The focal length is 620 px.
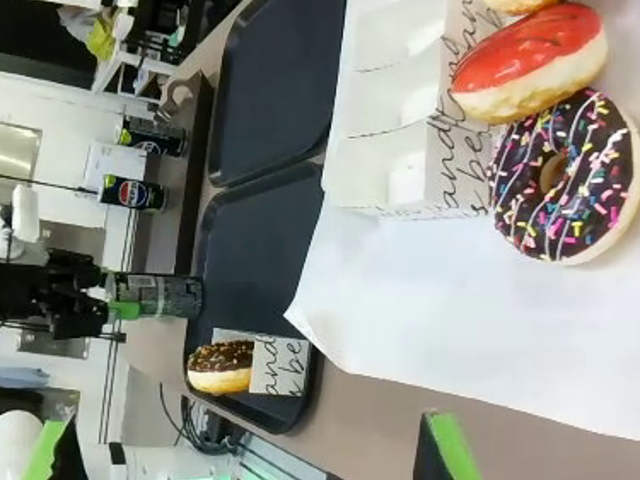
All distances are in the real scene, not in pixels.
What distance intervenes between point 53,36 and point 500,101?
11.023 feet

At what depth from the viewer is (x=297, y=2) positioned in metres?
0.689

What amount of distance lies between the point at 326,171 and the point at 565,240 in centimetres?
22.3

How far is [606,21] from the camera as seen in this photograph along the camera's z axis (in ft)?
1.031

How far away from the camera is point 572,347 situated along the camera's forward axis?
0.313 metres

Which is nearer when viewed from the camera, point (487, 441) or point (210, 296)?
point (487, 441)

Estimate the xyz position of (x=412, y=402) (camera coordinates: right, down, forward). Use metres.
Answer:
(0.069, 0.116, 0.437)

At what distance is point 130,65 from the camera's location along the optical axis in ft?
9.854

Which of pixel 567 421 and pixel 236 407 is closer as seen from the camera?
pixel 567 421

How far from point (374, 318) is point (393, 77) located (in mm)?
172

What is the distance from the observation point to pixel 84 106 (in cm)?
324.3

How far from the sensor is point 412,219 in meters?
0.438

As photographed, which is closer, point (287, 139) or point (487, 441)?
point (487, 441)

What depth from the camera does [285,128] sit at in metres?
0.677

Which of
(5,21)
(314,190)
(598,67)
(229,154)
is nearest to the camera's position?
(598,67)

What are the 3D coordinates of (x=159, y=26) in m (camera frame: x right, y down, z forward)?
(-0.721, -1.001, 2.716)

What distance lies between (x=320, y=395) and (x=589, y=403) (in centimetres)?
29.0

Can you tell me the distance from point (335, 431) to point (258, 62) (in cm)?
46.8

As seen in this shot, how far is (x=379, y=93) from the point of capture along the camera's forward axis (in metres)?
0.443

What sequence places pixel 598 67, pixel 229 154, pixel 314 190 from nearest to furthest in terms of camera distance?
pixel 598 67, pixel 314 190, pixel 229 154

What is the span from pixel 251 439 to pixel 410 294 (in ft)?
1.983

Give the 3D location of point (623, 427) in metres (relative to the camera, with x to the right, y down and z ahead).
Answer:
(0.146, 0.086, 0.263)

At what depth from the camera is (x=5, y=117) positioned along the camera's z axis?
9.951ft
